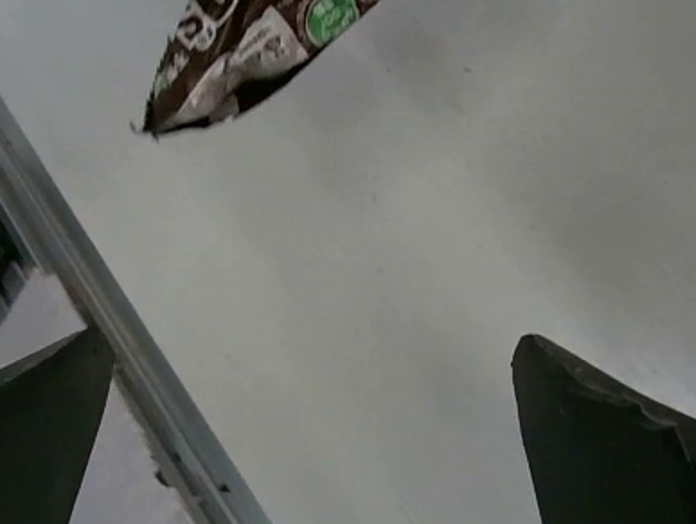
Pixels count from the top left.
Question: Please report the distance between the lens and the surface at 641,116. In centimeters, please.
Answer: 25.7 cm

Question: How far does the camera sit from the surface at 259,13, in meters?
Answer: 0.196 m

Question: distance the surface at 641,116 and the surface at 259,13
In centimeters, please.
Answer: 14.6 cm

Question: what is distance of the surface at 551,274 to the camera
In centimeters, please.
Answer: 27.5 cm

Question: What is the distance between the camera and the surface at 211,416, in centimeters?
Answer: 37.5 cm

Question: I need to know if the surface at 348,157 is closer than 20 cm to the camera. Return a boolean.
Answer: false

